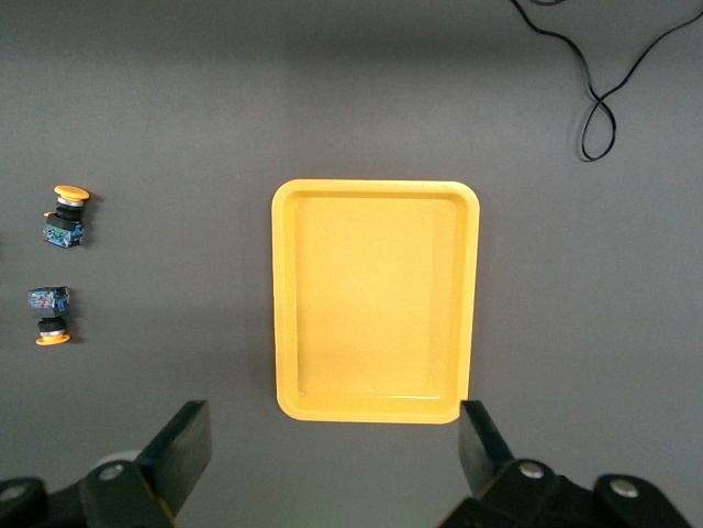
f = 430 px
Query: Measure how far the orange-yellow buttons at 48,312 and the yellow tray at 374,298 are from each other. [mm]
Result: 472
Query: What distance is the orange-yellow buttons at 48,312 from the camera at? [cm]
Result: 61.2
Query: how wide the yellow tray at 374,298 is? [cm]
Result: 26.5
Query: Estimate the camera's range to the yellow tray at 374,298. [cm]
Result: 58.9
